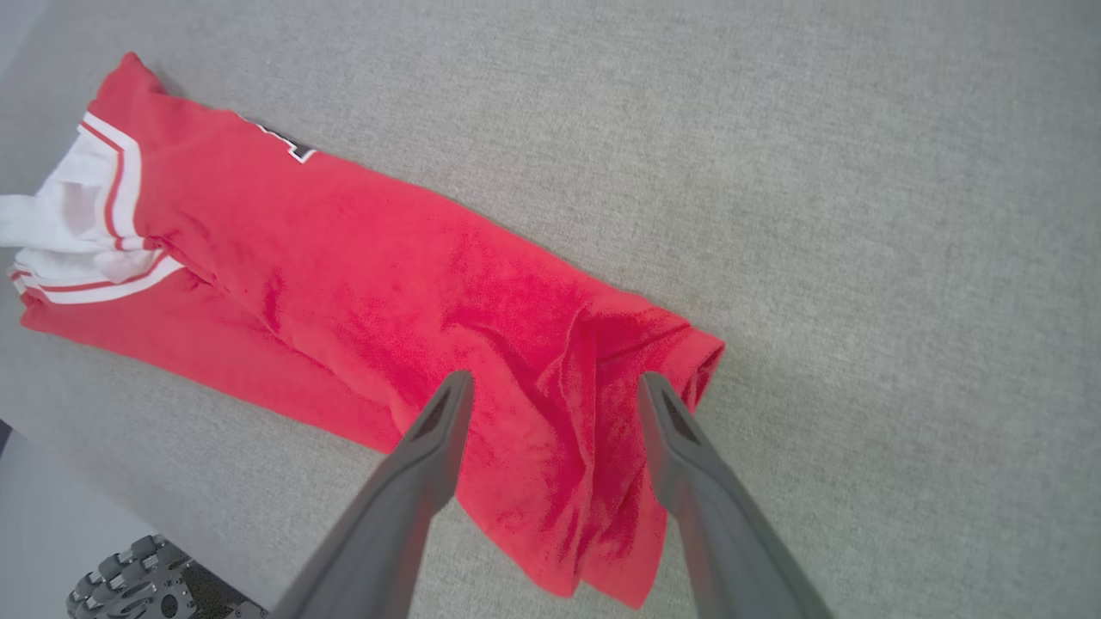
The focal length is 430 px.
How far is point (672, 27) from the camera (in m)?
0.219
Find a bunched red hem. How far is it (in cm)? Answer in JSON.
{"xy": [603, 344], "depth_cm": 17.2}
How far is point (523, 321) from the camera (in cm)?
18.1
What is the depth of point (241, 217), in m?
0.216
